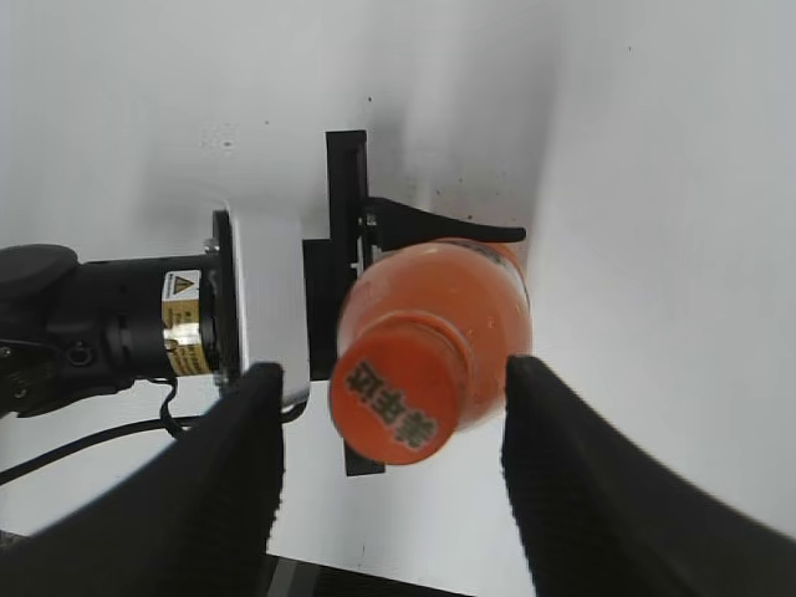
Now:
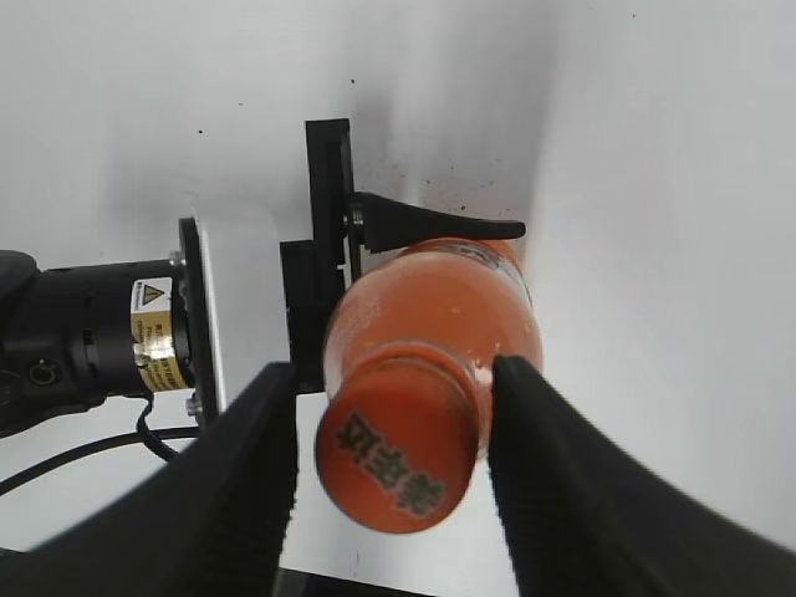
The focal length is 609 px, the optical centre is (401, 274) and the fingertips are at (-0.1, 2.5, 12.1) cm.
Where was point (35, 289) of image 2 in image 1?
[75, 279]
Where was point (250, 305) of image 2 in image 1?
[274, 287]
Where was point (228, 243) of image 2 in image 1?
[258, 233]
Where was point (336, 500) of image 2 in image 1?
[344, 434]
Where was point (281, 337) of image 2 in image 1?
[300, 324]
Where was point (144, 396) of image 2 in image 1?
[169, 381]
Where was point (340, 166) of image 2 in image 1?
[356, 172]
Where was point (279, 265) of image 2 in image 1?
[301, 259]
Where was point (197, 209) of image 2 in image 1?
[230, 202]
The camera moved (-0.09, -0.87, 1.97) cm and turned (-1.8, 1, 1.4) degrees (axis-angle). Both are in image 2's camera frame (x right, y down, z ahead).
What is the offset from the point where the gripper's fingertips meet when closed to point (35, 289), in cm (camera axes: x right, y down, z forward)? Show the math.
Same point in image 1: (75, 279)
Lens distortion: small
Without the rotation = (75, 279) rotated by (1.8, -1, -1.4) degrees = (61, 268)
Shift in x = 61 - 35 = 26 px
Pixels from centre = 61 - 401 = -340 px
Depth = (focal length * move right - pixels from centre * move ahead) / shift = (609 * (-0.09) - (-340) * 1.97) / 26 = (-54.81 - (-669.8)) / 26 = 614.99 / 26 = 23.7 cm
Right of the camera: about -14.1 cm
Down from the camera: about 0.5 cm
From the fingertips = (right, down, depth) - fingertips = (-14.1, 0.5, 23.7) - (-0.1, 2.5, 12.1) = (-14.0, -2.0, 11.6) cm
Between the fingers? no
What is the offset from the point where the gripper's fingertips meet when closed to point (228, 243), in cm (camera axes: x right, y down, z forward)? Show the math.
Same point in image 1: (258, 233)
Lens distortion: small
Without the rotation = (258, 233) rotated by (1.8, -1, -1.4) degrees = (245, 217)
Shift in y = 217 - 243 = -26 px
Pixels from centre = 217 - 274 = -57 px
Depth = (focal length * move down - pixels from centre * move ahead) / shift = (609 * (-0.87) - (-57) * 1.97) / (-26) = (-529.83 - (-112.29)) / (-26) = -417.54 / (-26) = 16.1 cm
Right of the camera = (x - centre x) * depth / focal length = (228 - 401) * 16.1 / 609 = -4.6 cm
Down from the camera = (y - centre y) * depth / focal length = (243 - 274) * 16.1 / 609 = -0.8 cm
From the fingertips = (right, down, depth) - fingertips = (-4.6, -0.8, 16.1) - (-0.1, 2.5, 12.1) = (-4.5, -3.3, 4.0) cm
Between the fingers? no
